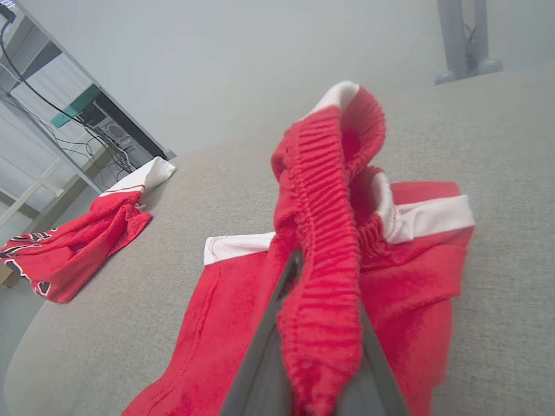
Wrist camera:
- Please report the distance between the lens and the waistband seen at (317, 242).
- 8 cm
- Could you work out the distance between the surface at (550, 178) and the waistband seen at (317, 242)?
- 17 cm
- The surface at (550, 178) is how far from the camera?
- 15 cm
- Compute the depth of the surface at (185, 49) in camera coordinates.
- 71 cm
